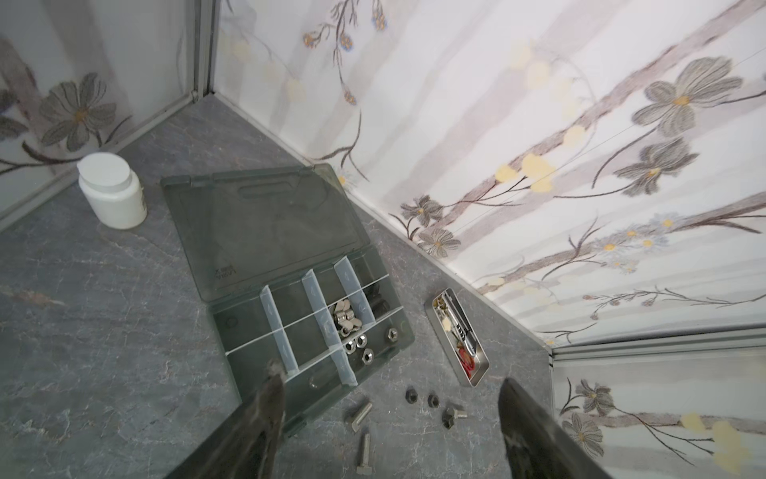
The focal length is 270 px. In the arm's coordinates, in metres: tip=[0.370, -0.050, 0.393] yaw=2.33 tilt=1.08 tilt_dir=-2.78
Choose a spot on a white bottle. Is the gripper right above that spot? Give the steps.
White bottle: pixel (112, 191)
Going straight down, the gripper lands at: (226, 389)
Gap right in the image ≈ -0.173 m
Gap up in the image ≈ 0.187 m
Image right, in the arm's axes = (cos(yaw), sin(yaw)) = (cos(2.33), sin(2.33)) = (-0.688, 0.725)
Image up, in the arm's axes = (-sin(yaw), cos(yaw)) = (-0.725, -0.688)
Move = gap right · image right + gap up · image up = -0.173 · (-0.688, 0.725) + 0.187 · (-0.725, -0.688) = (-0.017, -0.254) m
Target = tip + move = (0.370, -0.050) + (-0.017, -0.254) = (0.353, -0.304) m
Distance to move = √((-0.017)² + (-0.254)²) = 0.255 m
Lined up (within 0.02 m)? 0.255 ≥ 0.02, so no
